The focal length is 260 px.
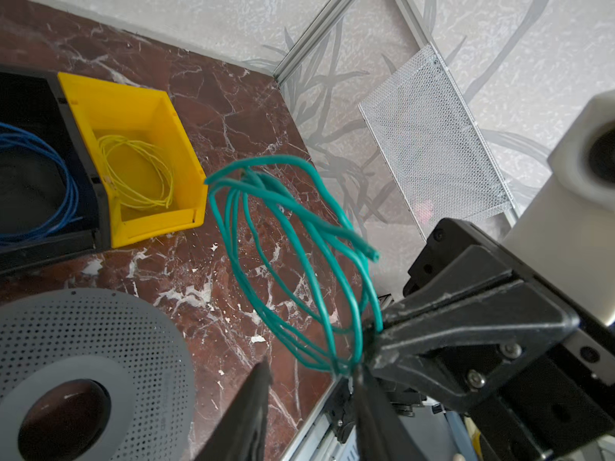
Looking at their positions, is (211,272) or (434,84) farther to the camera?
(434,84)

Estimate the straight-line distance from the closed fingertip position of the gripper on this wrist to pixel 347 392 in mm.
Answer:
493

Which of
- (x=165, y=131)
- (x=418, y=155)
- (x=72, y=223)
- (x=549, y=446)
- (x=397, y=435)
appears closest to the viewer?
(x=397, y=435)

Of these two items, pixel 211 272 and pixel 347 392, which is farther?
pixel 347 392

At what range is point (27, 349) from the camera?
8.14 inches

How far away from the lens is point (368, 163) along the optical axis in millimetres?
742

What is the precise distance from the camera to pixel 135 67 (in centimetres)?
44.6

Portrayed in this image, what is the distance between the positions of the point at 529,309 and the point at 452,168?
584 millimetres

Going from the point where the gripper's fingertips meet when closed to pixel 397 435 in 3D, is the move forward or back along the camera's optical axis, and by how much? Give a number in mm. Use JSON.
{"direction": "back", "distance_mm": 33}

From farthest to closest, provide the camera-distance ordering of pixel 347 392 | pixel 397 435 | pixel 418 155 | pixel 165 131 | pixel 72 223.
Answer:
pixel 418 155
pixel 347 392
pixel 165 131
pixel 72 223
pixel 397 435

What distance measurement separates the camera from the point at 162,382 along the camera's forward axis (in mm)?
260

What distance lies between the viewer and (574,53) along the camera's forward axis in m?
0.476

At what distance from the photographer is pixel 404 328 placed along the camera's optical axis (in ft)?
0.312

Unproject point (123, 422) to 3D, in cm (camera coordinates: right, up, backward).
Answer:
(-16.3, -15.9, -23.1)

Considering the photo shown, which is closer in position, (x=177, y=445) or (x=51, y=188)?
(x=177, y=445)

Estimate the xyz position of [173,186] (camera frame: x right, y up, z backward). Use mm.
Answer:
(-194, 60, -376)

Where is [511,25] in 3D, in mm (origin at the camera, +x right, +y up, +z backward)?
(411, 387, -515)

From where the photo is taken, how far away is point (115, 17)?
468mm

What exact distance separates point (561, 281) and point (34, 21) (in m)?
0.623

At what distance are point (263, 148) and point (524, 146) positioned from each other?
0.573 metres

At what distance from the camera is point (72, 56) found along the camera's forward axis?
14.88 inches

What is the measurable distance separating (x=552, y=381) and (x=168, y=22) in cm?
72.6

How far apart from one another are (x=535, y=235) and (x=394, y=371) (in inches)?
3.70

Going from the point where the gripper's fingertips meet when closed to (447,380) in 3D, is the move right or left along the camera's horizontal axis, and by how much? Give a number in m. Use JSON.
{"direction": "right", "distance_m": 0.066}

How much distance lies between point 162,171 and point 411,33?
2.048 ft

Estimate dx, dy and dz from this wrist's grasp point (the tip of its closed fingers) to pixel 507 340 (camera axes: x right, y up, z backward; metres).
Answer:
(0.078, 0.010, -0.006)

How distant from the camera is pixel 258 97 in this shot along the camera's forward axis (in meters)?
0.672
